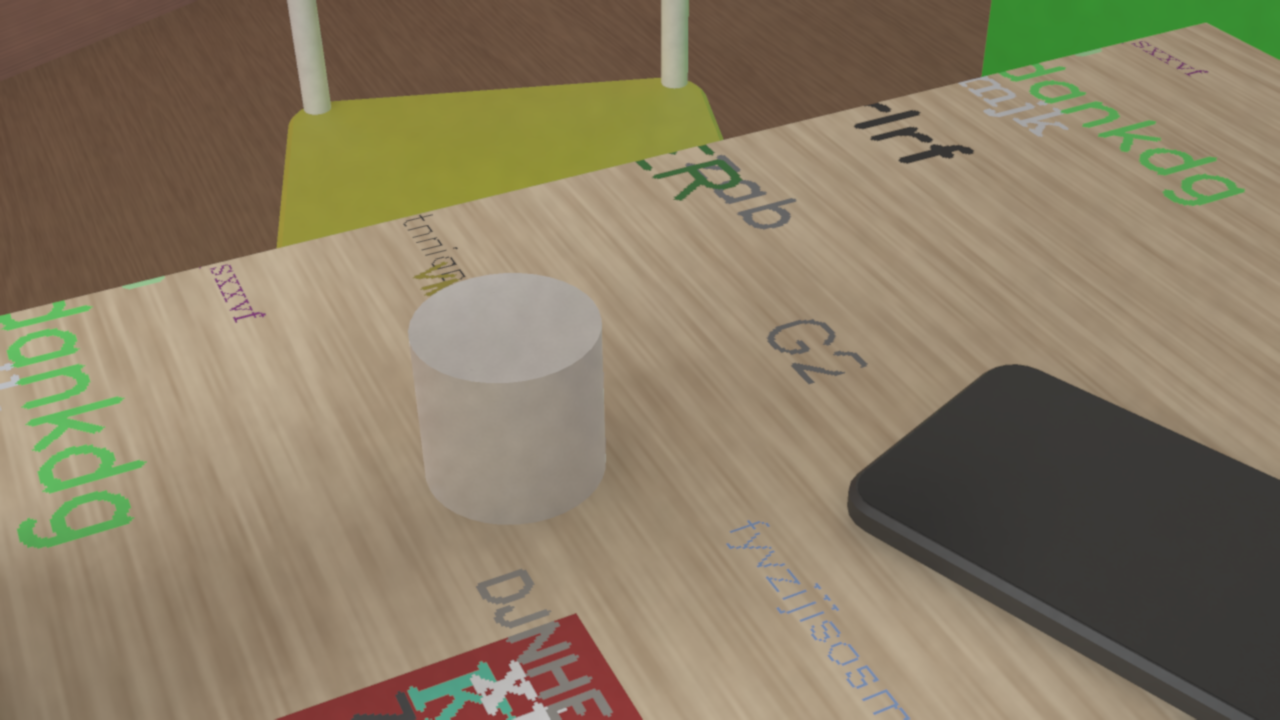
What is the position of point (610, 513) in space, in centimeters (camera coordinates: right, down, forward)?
(-0.7, 3.6, 36.0)

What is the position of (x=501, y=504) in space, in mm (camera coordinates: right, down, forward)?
(-32, 34, 353)

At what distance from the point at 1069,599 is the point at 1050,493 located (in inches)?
1.36

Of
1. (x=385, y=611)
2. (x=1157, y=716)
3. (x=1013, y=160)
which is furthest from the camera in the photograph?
(x=1013, y=160)

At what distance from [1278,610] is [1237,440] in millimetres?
69

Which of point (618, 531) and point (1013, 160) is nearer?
point (618, 531)

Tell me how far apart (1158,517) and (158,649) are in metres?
0.224

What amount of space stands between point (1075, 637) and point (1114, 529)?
0.111 ft

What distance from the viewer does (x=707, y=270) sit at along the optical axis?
0.446 metres

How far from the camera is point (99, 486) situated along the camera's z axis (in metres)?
0.370

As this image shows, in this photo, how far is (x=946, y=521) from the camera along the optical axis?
1.129ft

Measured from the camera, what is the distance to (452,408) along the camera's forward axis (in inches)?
13.40

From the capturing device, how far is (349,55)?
2785mm

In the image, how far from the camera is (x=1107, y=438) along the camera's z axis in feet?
1.206

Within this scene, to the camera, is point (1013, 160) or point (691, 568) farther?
point (1013, 160)

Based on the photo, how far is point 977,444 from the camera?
36.6 cm

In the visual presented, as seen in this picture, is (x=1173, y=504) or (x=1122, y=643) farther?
(x=1173, y=504)

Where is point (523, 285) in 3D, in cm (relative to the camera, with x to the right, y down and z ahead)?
(-2.8, -1.8, 36.4)

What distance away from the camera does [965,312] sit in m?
0.427

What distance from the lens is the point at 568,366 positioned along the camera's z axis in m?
0.337

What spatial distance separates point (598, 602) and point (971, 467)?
0.095m

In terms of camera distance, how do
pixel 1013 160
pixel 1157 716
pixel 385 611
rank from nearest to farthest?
pixel 1157 716 < pixel 385 611 < pixel 1013 160

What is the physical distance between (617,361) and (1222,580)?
16.2 cm
